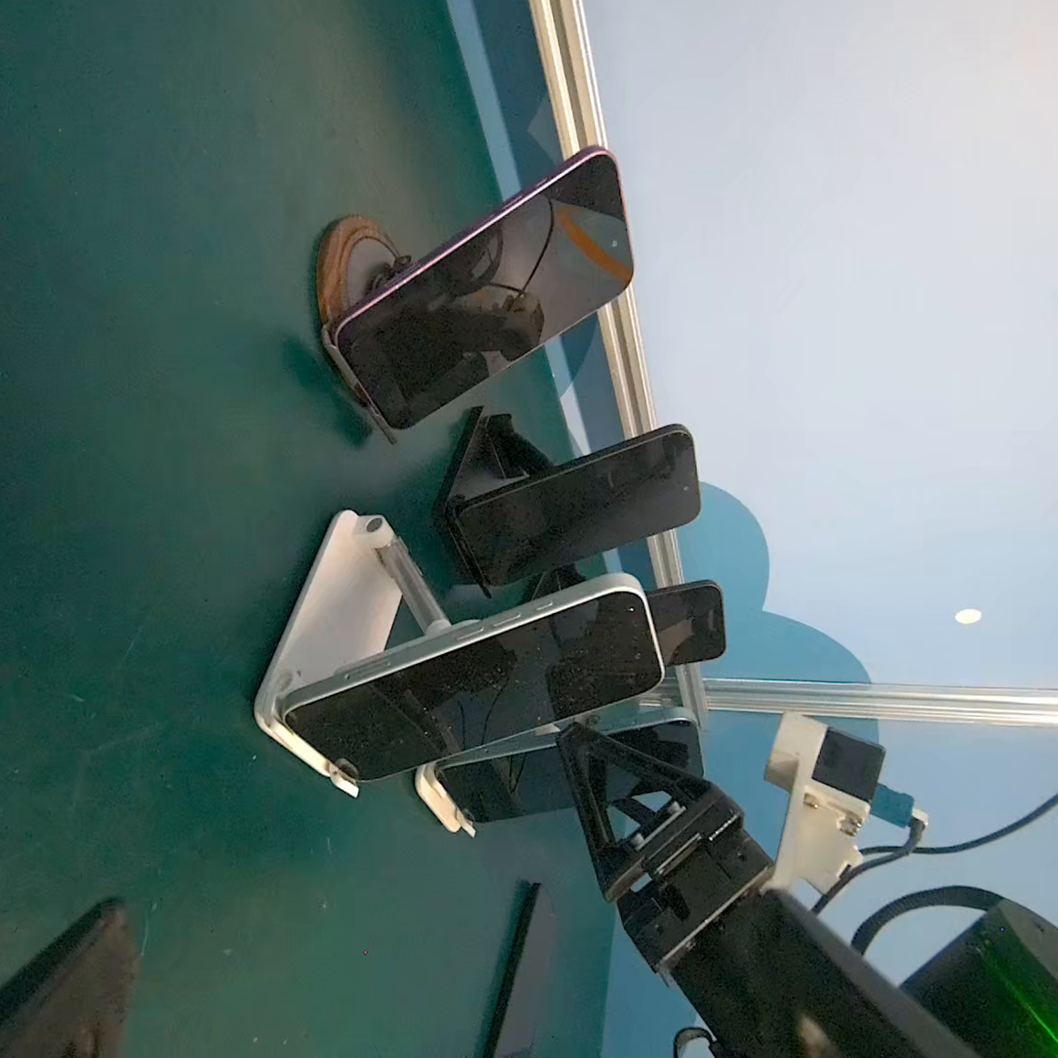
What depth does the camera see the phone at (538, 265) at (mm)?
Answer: 276 millimeters.
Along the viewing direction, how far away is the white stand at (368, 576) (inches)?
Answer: 12.0 inches.
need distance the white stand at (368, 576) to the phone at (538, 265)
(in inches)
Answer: 6.2 inches.
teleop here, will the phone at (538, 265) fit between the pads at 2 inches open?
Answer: No.
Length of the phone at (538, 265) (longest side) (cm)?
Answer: 14.4 centimeters.
